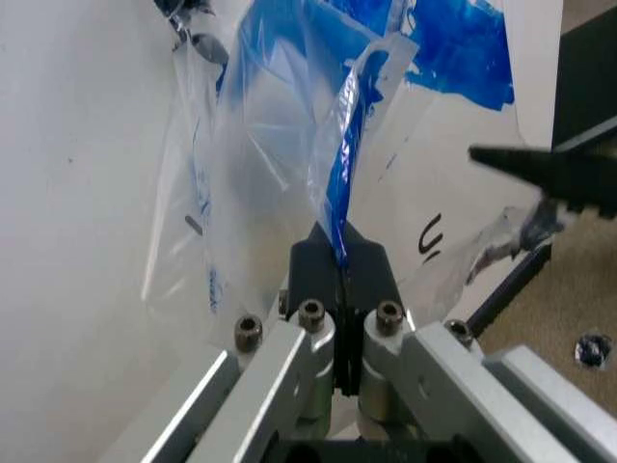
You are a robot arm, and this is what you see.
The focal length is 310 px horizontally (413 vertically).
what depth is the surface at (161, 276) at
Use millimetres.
303 mm

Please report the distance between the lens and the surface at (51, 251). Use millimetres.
256 mm

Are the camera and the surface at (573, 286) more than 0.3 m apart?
Yes

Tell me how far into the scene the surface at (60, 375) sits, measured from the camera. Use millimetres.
286 mm

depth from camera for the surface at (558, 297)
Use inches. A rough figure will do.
24 in

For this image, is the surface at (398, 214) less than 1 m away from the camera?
Yes

